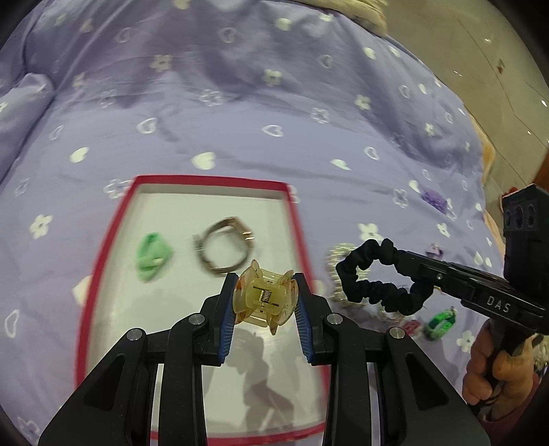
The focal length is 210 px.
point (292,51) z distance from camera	36cm
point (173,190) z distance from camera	27cm
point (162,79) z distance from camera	31cm
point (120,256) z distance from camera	19cm
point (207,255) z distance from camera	22cm
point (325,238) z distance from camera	27cm
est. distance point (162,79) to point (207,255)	37cm
